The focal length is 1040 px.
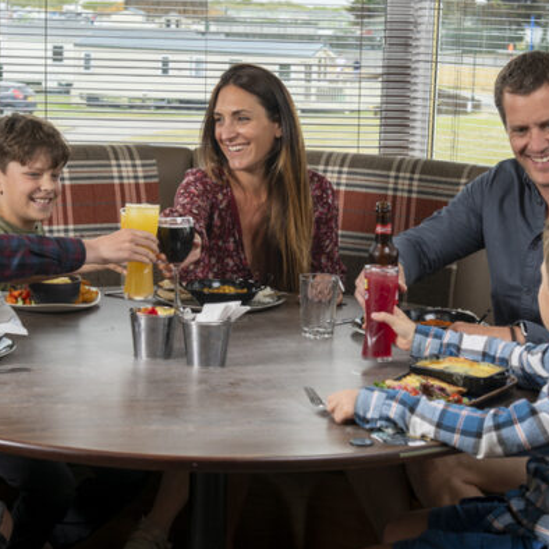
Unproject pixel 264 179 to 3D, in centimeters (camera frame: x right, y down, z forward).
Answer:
(-3, -27, 293)

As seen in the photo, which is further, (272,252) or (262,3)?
(262,3)

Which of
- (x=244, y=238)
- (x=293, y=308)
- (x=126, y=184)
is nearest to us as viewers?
(x=293, y=308)

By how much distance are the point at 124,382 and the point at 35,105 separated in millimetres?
2274

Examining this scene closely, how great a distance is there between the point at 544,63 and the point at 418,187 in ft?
3.20

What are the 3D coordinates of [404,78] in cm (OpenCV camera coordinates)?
(49, -74, 388)

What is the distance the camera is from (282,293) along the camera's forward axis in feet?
8.48

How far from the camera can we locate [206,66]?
3.87m

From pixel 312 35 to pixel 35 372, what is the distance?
2.34 metres

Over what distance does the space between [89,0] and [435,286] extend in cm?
164

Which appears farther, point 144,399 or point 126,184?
point 126,184

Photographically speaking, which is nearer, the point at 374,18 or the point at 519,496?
the point at 519,496

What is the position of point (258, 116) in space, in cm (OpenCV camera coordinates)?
(-4, -44, 287)

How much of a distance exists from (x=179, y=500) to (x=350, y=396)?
3.35 feet

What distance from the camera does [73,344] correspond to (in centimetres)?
206

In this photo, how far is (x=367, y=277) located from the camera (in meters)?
2.05

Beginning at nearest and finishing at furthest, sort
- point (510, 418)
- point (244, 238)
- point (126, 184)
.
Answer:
point (510, 418) < point (244, 238) < point (126, 184)

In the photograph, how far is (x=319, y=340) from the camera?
2153 mm

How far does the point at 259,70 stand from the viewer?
2.91 metres

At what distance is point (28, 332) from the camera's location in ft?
7.08

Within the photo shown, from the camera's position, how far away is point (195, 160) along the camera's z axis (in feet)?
11.8

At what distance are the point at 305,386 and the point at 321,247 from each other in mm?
1119

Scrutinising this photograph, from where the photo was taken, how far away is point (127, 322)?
2246mm
